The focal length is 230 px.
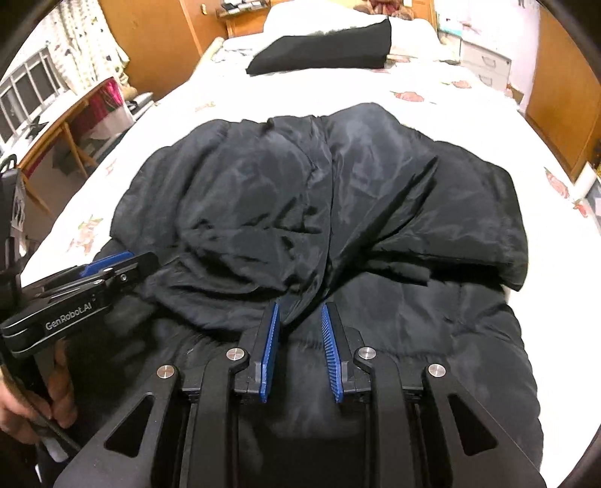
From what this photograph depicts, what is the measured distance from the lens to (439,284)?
13.7 centimetres

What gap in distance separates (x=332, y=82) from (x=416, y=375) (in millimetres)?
675

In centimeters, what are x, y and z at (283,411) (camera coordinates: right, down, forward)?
(-0.8, 7.9, 9.4)

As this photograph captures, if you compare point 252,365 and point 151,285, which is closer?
point 252,365

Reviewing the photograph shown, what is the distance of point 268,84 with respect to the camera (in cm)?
56.0

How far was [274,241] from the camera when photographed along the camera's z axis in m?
0.138

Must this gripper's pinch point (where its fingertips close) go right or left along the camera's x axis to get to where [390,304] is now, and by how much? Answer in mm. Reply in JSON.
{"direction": "right", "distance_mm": 56}

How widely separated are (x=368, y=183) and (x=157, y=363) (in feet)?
0.602

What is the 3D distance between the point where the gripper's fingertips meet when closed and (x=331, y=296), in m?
0.026

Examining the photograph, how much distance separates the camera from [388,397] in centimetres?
5.4

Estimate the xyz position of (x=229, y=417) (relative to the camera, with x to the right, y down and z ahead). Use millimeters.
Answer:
(-19, 46, 49)

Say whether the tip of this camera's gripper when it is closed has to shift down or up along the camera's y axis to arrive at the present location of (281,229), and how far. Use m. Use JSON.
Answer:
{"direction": "up", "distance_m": 0.050}

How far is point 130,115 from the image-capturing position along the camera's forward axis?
28.44 inches

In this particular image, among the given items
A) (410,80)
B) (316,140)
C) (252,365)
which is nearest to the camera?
(252,365)

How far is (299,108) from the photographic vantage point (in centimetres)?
42.0

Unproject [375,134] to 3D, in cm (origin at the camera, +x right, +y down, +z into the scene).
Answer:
(6.3, -9.6, 16.4)

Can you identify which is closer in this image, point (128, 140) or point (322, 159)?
point (322, 159)

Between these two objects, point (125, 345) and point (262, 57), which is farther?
point (262, 57)

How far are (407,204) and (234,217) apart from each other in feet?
0.374

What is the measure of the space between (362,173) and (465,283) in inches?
4.27

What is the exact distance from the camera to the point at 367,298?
0.140 m

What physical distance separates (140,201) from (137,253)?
0.204 feet

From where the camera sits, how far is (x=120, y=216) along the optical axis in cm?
22.3

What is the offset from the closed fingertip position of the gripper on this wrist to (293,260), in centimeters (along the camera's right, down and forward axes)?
(-0.4, -3.1, 0.5)

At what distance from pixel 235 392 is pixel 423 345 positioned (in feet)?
0.343

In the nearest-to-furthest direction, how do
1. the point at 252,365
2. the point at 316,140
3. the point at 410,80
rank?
the point at 252,365, the point at 316,140, the point at 410,80

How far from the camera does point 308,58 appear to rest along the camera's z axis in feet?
1.914
